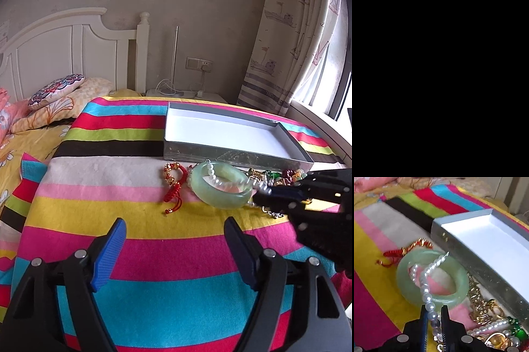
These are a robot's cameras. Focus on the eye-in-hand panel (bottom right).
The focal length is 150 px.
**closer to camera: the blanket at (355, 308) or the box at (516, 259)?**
blanket

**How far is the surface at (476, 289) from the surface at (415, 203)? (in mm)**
248

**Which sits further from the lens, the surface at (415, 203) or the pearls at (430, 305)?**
surface at (415, 203)

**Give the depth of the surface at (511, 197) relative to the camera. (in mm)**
905

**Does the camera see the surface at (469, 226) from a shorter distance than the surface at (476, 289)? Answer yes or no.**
No

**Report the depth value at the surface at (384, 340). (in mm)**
113

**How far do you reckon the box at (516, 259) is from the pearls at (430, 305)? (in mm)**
183

